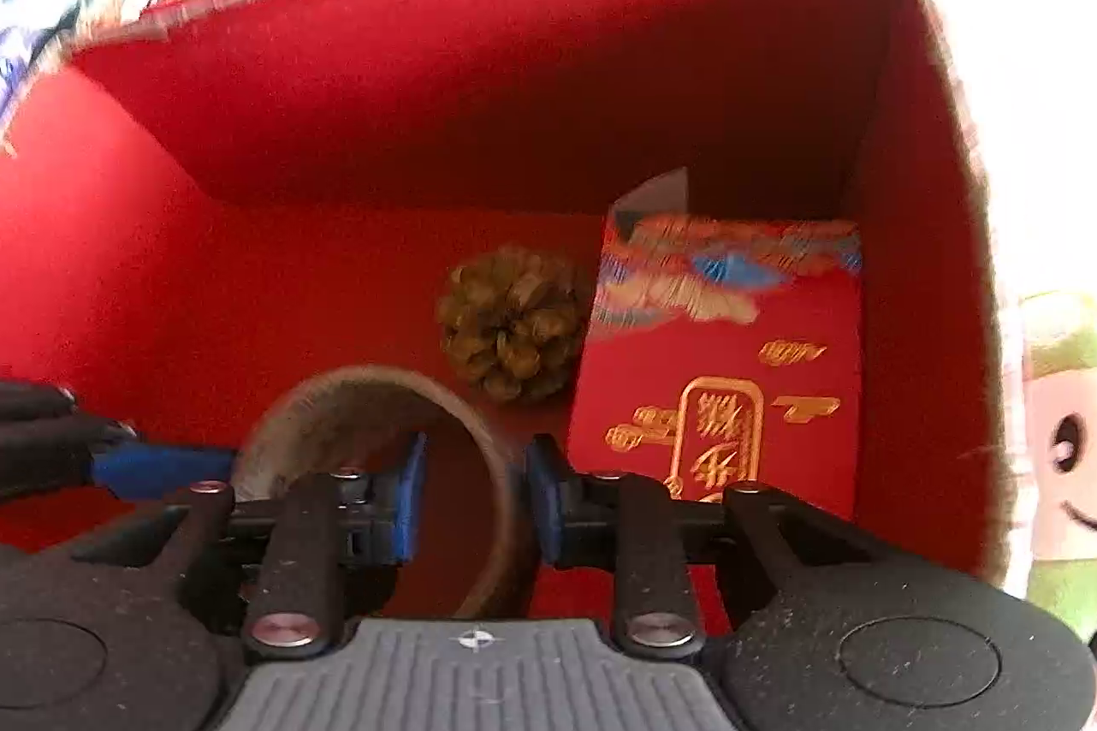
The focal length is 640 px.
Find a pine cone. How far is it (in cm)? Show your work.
Position in the image: (512, 310)
Opposite edges: (491, 398), (528, 251)
Apparent size = sqrt((528 - 491)^2 + (398 - 251)^2) = 152 px
True size ≈ 5.0 cm
Distance = focal length * true size / apparent size = 640 * 5.0 / 152 = 21.1 cm
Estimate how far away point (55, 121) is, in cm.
21.6
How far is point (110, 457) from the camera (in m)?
0.151
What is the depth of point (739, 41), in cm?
15.2
